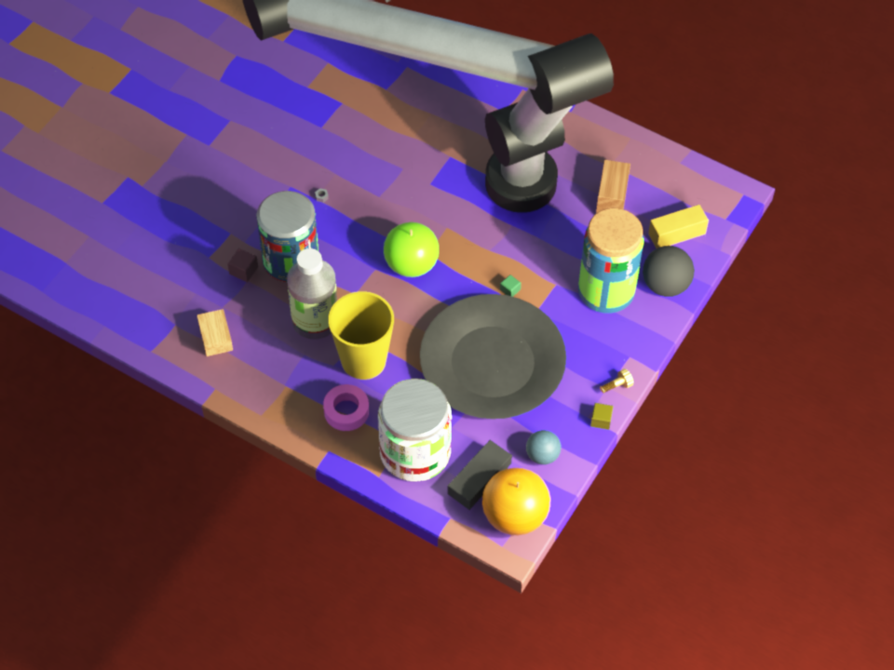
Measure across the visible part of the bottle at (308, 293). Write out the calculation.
Physical size ≈ 5.8 cm
Edges: (289, 296), (335, 291)
Apparent size = sqrt((335 - 289)^2 + (296 - 291)^2) = 46 px
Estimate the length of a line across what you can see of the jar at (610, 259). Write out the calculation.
Physical size ≈ 7.2 cm
Edges: (582, 255), (639, 265)
Apparent size = sqrt((639 - 582)^2 + (265 - 255)^2) = 58 px
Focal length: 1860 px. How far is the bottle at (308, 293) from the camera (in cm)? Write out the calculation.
Depth = focal length * physical size / apparent size = 1860 * 5.8 / 46 = 234.5 cm
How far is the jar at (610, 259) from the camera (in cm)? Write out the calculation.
Depth = focal length * physical size / apparent size = 1860 * 7.2 / 58 = 230.9 cm
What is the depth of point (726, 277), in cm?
357.8
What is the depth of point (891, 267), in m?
3.594
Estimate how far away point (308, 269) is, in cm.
228.3
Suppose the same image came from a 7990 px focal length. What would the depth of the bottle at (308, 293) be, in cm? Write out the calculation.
Depth = focal length * physical size / apparent size = 7990 * 5.8 / 46 = 1007.4 cm
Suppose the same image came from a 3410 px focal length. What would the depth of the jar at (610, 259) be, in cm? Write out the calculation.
Depth = focal length * physical size / apparent size = 3410 * 7.2 / 58 = 423.3 cm
